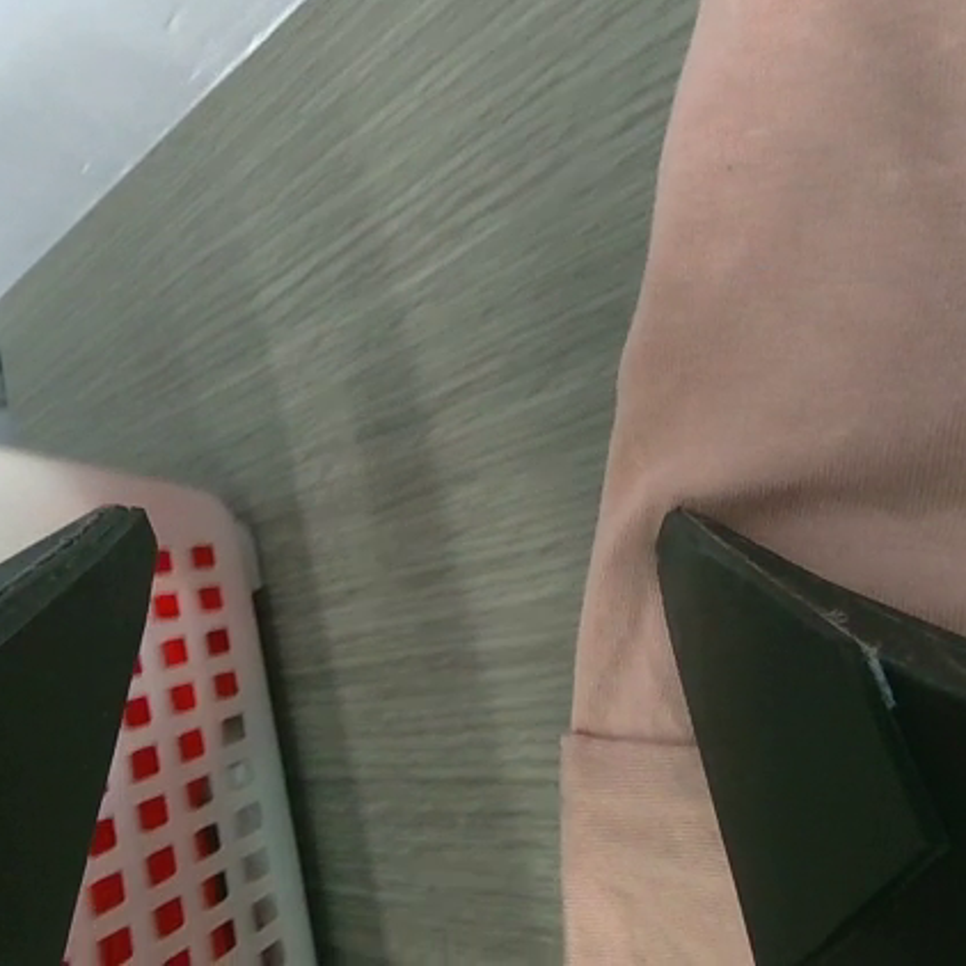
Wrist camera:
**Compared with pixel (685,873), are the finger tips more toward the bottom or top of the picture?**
top

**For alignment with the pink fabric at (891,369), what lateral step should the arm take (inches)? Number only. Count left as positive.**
-2.7

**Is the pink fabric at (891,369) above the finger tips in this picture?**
yes

